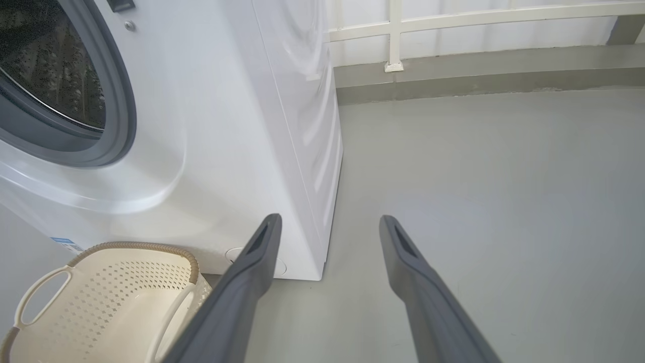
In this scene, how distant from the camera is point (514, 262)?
43.2 cm

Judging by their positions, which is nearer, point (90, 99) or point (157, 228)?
point (157, 228)

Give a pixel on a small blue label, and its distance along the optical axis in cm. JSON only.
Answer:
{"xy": [65, 245], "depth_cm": 50.8}

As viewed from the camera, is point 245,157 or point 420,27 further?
point 420,27

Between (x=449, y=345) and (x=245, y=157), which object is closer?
(x=449, y=345)

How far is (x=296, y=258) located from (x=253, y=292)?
0.339 meters

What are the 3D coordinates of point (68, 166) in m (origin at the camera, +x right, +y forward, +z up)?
(-0.380, 0.348, 0.024)

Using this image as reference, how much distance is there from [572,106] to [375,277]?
832 millimetres

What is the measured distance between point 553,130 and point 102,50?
3.130 ft

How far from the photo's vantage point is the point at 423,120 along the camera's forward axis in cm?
79.8

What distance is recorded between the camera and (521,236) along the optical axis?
0.464 m

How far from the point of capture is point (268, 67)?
9.20 inches

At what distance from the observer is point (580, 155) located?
58.6cm

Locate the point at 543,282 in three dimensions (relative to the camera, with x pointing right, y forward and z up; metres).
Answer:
(0.364, 0.399, -0.167)

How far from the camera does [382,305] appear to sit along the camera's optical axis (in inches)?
16.56

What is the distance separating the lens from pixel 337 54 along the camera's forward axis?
3.192 feet

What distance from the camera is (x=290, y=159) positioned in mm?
293

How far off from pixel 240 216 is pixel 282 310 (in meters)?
0.218
